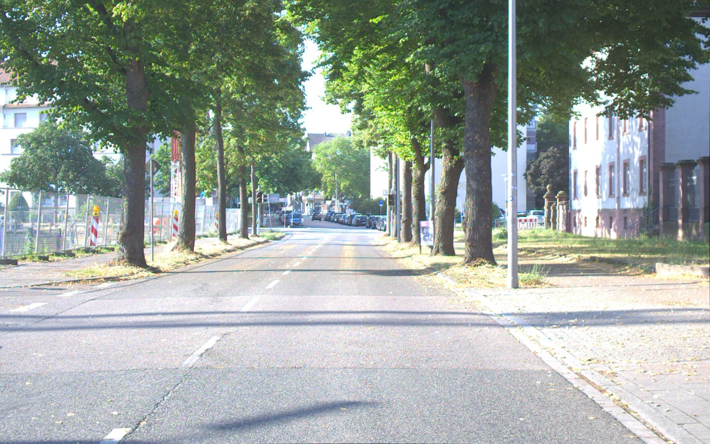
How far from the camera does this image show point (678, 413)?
29.0 feet

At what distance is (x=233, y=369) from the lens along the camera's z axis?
11.0 meters

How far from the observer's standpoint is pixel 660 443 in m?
7.88

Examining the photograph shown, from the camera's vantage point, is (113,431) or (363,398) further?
(363,398)

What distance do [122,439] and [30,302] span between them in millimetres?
12491

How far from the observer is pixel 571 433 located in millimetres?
8129

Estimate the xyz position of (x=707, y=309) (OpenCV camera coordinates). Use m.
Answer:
(4.58, 1.18, 16.35)

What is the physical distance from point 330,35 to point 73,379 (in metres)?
36.0

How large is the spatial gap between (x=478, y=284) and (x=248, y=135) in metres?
45.2

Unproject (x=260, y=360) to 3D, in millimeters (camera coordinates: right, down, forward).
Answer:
(-846, 1306, 11608)

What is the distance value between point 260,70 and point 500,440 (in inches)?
1520

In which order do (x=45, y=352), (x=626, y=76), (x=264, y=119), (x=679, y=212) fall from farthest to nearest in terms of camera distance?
(x=264, y=119) → (x=679, y=212) → (x=626, y=76) → (x=45, y=352)

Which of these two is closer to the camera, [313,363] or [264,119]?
[313,363]

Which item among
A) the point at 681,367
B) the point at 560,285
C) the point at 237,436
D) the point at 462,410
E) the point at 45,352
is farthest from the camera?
the point at 560,285

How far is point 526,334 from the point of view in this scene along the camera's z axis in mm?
14090

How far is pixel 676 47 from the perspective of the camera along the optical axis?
92.6 feet

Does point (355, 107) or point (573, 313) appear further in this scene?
point (355, 107)

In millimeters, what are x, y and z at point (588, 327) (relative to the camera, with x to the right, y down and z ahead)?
(2709, 1251, 14521)

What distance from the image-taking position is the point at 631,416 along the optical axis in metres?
8.74

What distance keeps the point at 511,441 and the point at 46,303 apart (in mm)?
12907

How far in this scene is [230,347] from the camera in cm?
1267

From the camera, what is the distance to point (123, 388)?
32.8ft

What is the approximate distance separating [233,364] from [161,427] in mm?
3131
